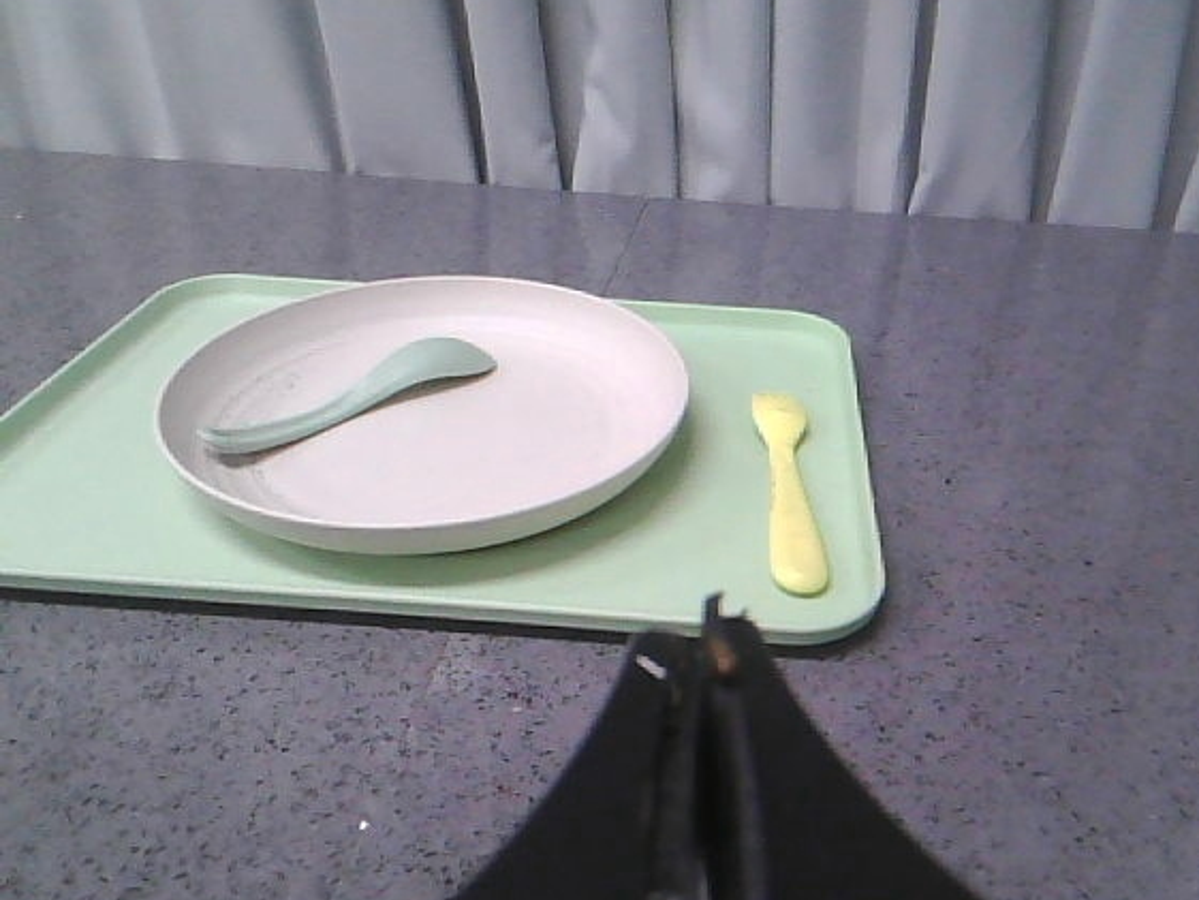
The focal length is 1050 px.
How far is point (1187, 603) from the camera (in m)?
0.403
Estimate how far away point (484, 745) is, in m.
0.332
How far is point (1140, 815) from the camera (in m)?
0.317
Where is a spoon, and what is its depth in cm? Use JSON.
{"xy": [424, 360], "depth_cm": 50.8}
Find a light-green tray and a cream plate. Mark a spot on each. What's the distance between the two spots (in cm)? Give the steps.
Light-green tray: at (97, 514), depth ≈ 42.5 cm
Cream plate: at (492, 460), depth ≈ 46.1 cm
Gap in the image plane ≈ 15.3 cm
Depth gap = 46.1 − 42.5 = 3.6 cm
Straight-line distance = √(gap in the image plane² + depth gap²) = √(15.3² + 3.6²) = 15.7 cm
